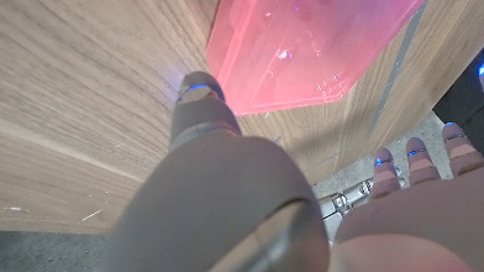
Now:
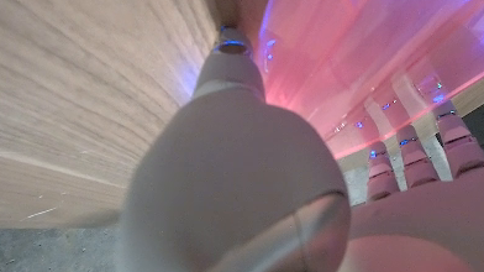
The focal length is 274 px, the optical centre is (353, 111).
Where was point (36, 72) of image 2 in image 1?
[81, 76]
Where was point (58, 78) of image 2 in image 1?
[94, 79]
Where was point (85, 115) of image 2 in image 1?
[114, 109]
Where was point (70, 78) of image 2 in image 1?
[101, 78]
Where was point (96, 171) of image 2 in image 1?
[128, 165]
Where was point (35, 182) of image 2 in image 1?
[86, 180]
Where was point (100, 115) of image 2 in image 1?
[123, 108]
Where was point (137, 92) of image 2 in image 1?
[145, 84]
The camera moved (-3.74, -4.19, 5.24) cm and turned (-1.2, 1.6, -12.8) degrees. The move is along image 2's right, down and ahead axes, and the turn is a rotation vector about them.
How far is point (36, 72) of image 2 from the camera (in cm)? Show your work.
Same point in image 1: (81, 76)
Lens distortion: small
Without the rotation = (81, 76) rotated by (1.2, -1.6, 12.8) degrees = (80, 7)
Shift in y = 7 - 72 = -65 px
Pixels from centre = 7 - 111 = -104 px
Depth = (focal length * move down - pixels from centre * move ahead) / shift = (274 * (-4.19) - (-104) * 5.24) / (-65) = (-1148.06 - (-544.96)) / (-65) = -603.1 / (-65) = 9.3 cm
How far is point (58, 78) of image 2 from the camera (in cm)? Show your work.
Same point in image 1: (94, 79)
Lens distortion: small
Without the rotation = (94, 79) rotated by (1.2, -1.6, 12.8) degrees = (93, 13)
Shift in y = 13 - 78 = -65 px
Pixels from centre = 13 - 111 = -98 px
Depth = (focal length * move down - pixels from centre * move ahead) / shift = (274 * (-4.19) - (-98) * 5.24) / (-65) = (-1148.06 - (-513.52)) / (-65) = -634.54 / (-65) = 9.8 cm
